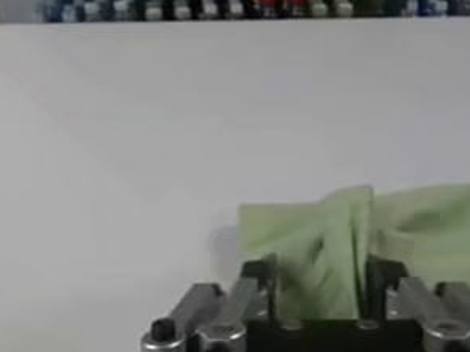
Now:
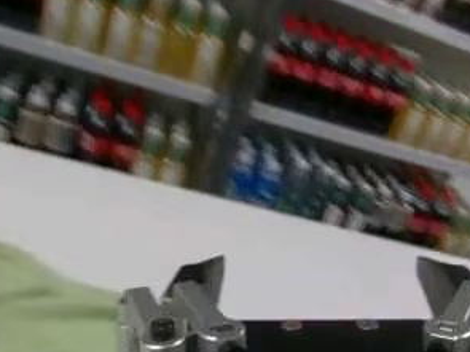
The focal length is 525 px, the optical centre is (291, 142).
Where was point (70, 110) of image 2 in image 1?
[239, 9]
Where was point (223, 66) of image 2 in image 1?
out of view
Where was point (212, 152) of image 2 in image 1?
[378, 10]
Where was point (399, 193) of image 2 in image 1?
out of view
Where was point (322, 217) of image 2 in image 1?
out of view
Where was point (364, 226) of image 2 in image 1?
out of view
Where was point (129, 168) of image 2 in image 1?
hidden
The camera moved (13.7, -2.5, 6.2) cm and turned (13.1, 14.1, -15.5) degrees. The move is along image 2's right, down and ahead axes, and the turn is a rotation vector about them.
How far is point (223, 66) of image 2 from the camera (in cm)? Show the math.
Same point in image 1: out of view, so can't triangulate
Estimated depth ≈ 130.6 cm
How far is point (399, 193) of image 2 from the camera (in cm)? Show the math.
Same point in image 1: out of view, so can't triangulate
Estimated depth ≈ 160.4 cm
